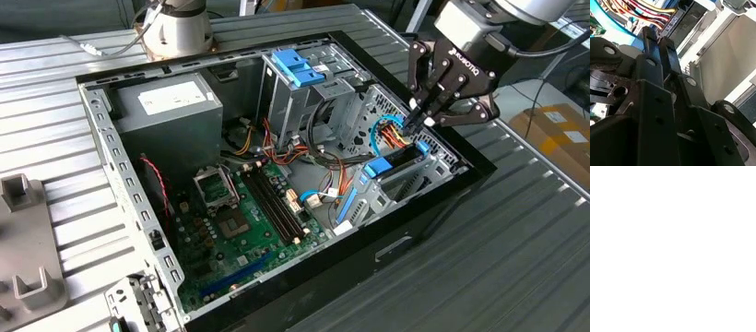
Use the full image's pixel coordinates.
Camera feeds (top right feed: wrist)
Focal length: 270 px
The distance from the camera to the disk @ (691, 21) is 0.187 m.
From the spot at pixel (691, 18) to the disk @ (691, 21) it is 0.002 m.
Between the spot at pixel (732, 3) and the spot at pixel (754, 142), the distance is 0.100 m.
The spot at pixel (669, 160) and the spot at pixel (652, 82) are 0.041 m apart.
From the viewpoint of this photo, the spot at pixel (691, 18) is 0.185 m away.
